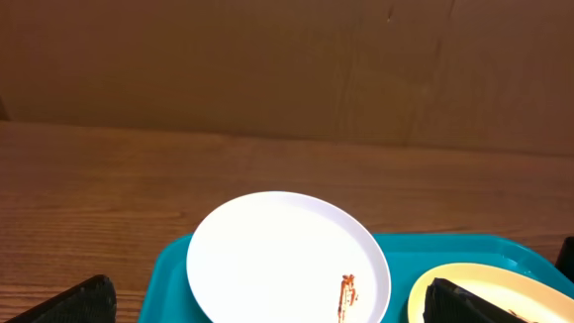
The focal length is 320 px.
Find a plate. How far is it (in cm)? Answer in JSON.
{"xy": [279, 243], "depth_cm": 35.0}
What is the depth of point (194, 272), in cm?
28.4
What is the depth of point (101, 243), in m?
0.342
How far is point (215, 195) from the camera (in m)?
0.437
